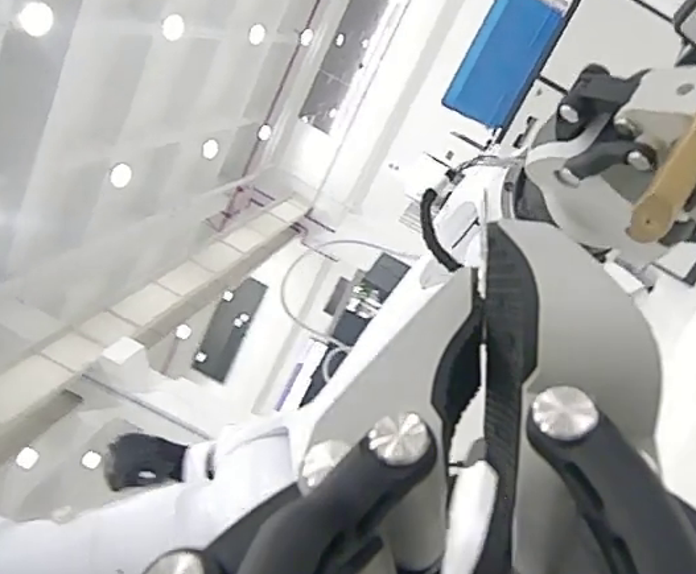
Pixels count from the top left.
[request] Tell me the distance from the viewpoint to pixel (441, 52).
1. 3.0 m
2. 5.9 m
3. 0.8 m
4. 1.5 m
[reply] 2. 5.9 m
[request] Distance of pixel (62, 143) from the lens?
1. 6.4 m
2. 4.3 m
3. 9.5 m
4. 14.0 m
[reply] 2. 4.3 m
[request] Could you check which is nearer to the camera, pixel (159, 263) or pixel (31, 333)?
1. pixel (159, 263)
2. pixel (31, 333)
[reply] 2. pixel (31, 333)
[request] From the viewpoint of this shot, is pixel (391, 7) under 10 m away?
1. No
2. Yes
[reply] 2. Yes
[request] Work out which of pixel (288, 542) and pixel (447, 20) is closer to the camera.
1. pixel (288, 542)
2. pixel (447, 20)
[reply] 1. pixel (288, 542)
